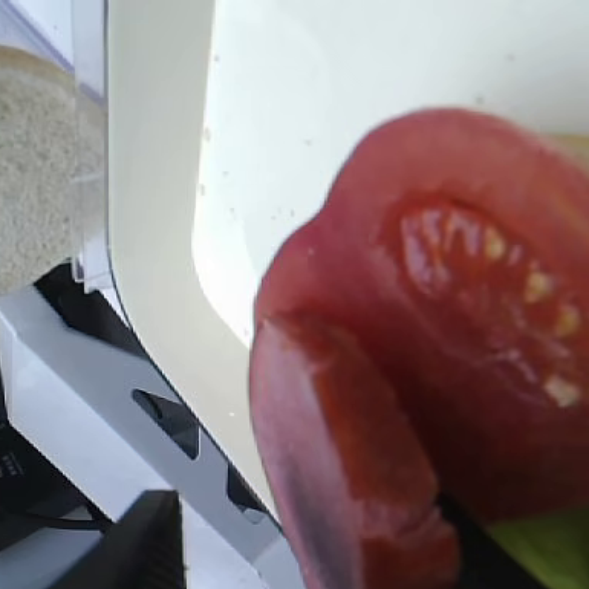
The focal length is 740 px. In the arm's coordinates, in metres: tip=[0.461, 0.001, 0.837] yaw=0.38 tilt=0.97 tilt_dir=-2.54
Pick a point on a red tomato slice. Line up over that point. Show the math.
Red tomato slice: pixel (523, 337)
Spot straight below the gripper: (532, 424)
Error right in the image ~ 0.015 m
Error up in the image ~ 0.038 m
Image right, in the arm's axes = (cos(yaw), sin(yaw)) = (cos(0.38), sin(0.38)) = (0.929, 0.371)
Image up, in the arm's axes = (-sin(yaw), cos(yaw)) = (-0.371, 0.929)
Move = error right * image right + error up * image up = 0.015 * (0.929, 0.371) + 0.038 * (-0.371, 0.929) = (0.000, 0.041) m
Goal = tip + move = (0.461, 0.001) + (0.000, 0.041) = (0.461, 0.042) m
Distance to move = sqrt(0.000**2 + 0.041**2) = 0.041 m
Lined up already (within 0.02 m)? 0.041 >= 0.02, so no
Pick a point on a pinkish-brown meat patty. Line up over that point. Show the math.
Pinkish-brown meat patty: pixel (349, 504)
Spot straight below the gripper: (532, 424)
Error right in the image ~ 0.018 m, ignoring height (the point only appears left of the landing spot because of the viewpoint)
Error up in the image ~ 0.026 m, ignoring height (the point only appears below the landing spot because of the viewpoint)
Image right, in the arm's axes = (cos(yaw), sin(yaw)) = (cos(0.38), sin(0.38)) = (0.929, 0.371)
Image up, in the arm's axes = (-sin(yaw), cos(yaw)) = (-0.371, 0.929)
Move = error right * image right + error up * image up = 0.018 * (0.929, 0.371) + 0.026 * (-0.371, 0.929) = (0.007, 0.031) m
Goal = tip + move = (0.461, 0.001) + (0.007, 0.031) = (0.468, 0.032) m
Distance to move = sqrt(0.007**2 + 0.031**2) = 0.032 m
Lined up already (within 0.02 m)? 0.032 >= 0.02, so no
